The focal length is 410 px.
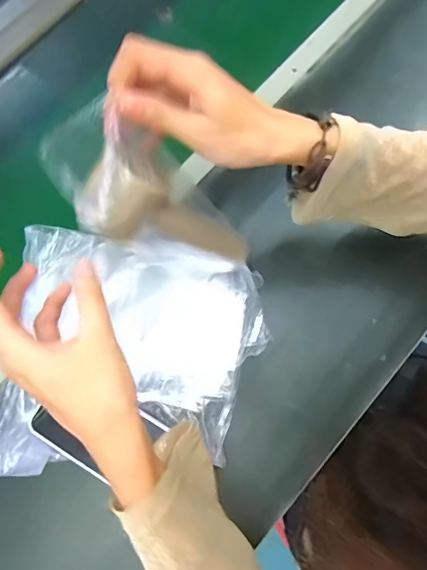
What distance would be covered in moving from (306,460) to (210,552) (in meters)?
0.148

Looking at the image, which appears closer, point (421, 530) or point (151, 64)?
point (421, 530)

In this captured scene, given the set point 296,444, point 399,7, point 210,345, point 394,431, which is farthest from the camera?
point 399,7

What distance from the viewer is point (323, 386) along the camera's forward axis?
0.425 meters

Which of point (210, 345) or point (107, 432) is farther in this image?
point (210, 345)

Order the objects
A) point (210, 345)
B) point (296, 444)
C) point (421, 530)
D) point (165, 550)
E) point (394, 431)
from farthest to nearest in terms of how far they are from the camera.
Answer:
1. point (210, 345)
2. point (296, 444)
3. point (394, 431)
4. point (165, 550)
5. point (421, 530)

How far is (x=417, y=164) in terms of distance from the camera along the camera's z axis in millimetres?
321

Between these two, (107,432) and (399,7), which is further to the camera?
(399,7)

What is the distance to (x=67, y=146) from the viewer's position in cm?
27.8

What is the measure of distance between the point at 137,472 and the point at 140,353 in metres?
0.207

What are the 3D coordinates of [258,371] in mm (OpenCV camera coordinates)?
(47, 91, 430)

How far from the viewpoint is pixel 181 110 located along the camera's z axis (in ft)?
0.900

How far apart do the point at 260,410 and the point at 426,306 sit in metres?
0.209

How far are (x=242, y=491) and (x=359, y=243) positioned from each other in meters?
0.297

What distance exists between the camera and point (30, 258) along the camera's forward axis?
1.431 ft

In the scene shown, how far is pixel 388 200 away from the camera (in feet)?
1.134

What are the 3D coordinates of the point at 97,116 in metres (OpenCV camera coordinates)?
(-0.079, -0.115, 0.278)

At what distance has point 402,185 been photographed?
0.332 metres

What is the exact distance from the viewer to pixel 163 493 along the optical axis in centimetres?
25.7

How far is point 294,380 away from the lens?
42.8cm

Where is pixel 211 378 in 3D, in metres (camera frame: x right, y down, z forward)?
(-0.002, 0.100, 0.436)

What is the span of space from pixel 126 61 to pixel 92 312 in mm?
159

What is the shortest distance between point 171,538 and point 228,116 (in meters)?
0.276
